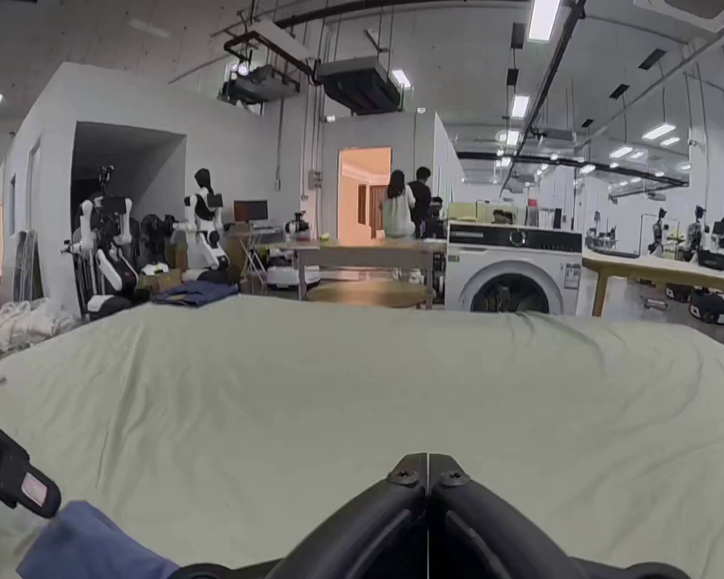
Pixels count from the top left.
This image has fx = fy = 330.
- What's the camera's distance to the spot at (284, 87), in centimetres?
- 525.7 centimetres
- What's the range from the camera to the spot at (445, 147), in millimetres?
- 6919 millimetres
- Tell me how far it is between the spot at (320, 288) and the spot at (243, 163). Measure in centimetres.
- 461.0 centimetres
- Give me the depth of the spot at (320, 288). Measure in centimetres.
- 214.4 centimetres
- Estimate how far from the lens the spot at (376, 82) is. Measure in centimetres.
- 483.3 centimetres
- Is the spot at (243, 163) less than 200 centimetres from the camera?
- no
